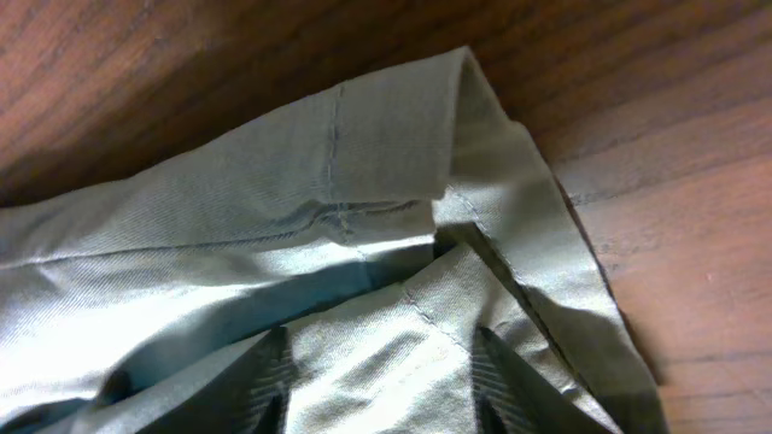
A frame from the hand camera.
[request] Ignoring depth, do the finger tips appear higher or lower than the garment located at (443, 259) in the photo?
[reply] lower
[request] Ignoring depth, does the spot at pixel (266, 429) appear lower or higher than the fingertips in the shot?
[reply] lower
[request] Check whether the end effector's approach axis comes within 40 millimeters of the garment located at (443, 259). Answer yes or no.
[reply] yes
